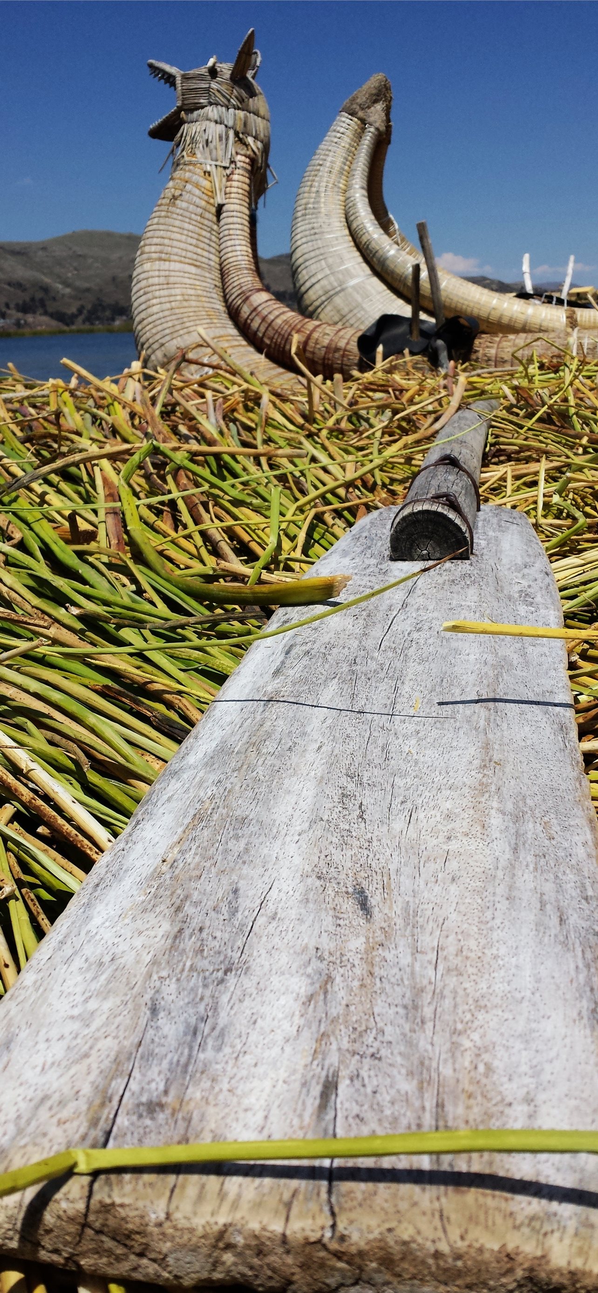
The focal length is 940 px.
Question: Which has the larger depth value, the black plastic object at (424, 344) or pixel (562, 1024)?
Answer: It would be the black plastic object at (424, 344).

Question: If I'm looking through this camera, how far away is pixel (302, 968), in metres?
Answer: It's about 1.595m away.

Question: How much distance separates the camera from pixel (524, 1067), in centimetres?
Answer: Somewhere near 152.4cm.

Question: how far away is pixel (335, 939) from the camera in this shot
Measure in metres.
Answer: Somewhere near 1.616m.

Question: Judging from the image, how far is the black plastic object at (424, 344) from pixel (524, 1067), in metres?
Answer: 3.552m

